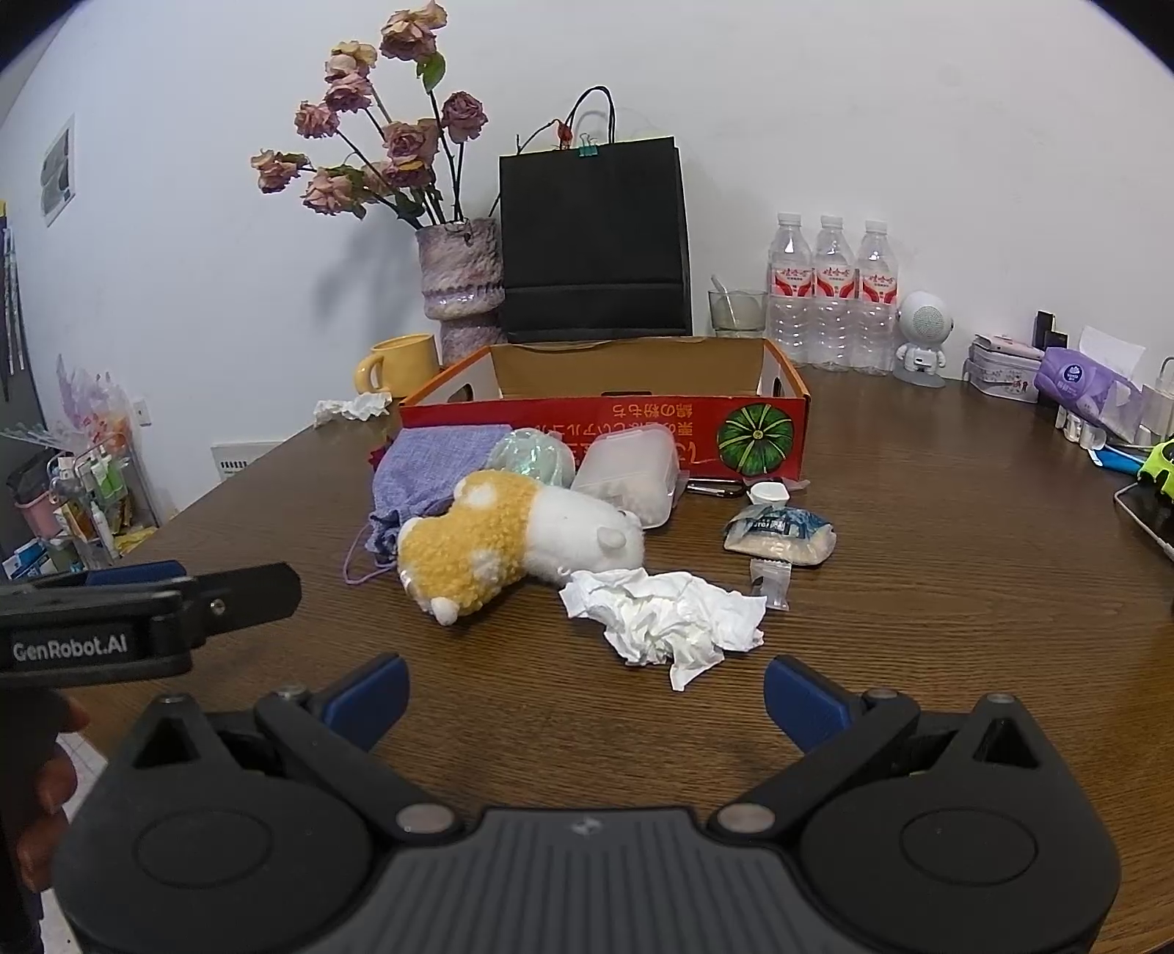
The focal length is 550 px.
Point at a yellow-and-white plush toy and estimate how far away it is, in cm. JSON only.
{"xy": [507, 525], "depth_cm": 29.9}
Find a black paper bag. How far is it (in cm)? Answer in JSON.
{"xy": [593, 223], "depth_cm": 64.6}
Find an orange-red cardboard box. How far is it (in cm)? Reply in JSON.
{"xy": [552, 379], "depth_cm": 63.1}
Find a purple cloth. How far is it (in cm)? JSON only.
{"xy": [417, 475], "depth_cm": 38.1}
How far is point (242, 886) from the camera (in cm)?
3.7
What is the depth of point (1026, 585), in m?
0.271
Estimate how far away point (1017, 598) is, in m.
0.263
